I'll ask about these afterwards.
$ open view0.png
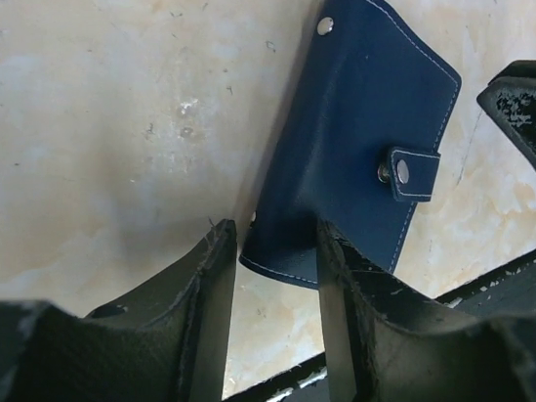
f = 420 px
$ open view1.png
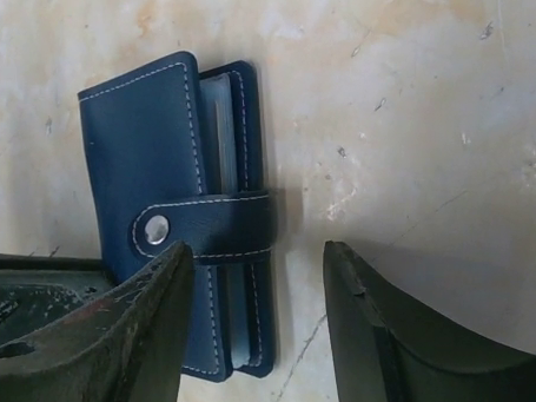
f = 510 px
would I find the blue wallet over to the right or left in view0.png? right
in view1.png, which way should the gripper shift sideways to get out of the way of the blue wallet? right
